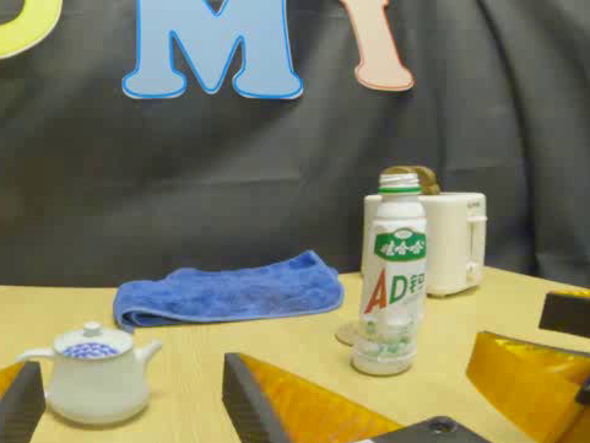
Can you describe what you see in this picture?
I see a small white teapot, a blue towel, a white bottle with green and red lettering and a white toaster on a table, with a dark curtain and colourful letters behind them and parts of a gripper in the foreground.
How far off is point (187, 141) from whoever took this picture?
approximately 663 mm
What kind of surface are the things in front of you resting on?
They are resting on a light, wood-coloured tabletop.
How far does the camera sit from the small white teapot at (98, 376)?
approximately 243 mm
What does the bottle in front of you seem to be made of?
The bottle seems to be made of plastic.
